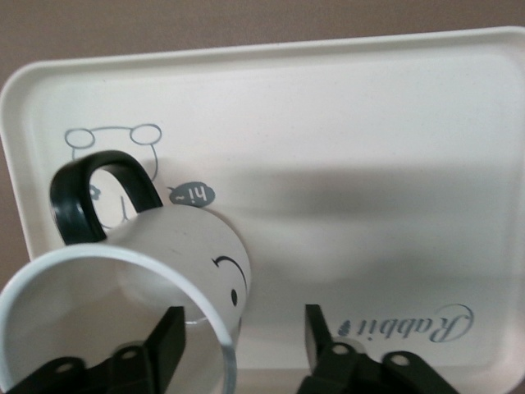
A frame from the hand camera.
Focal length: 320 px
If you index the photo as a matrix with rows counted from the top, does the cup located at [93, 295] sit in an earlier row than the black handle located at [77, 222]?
no
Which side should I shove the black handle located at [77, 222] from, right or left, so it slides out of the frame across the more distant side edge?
left
